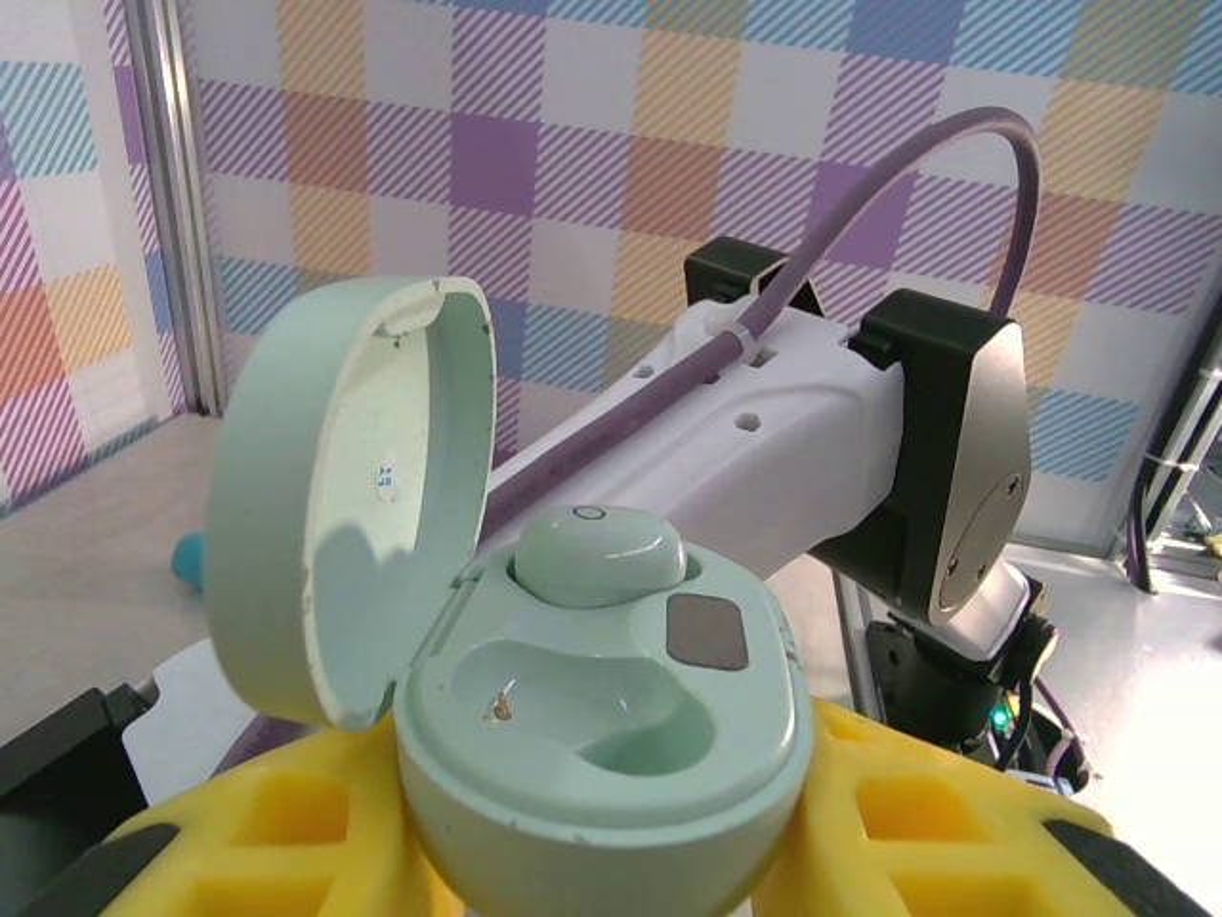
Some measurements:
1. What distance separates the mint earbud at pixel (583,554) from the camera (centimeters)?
8.5 cm.
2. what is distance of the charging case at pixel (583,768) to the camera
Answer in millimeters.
59 mm.
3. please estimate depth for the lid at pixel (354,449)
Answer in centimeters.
7.9 cm.
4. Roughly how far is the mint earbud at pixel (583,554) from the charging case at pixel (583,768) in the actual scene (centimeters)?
2.9 cm.
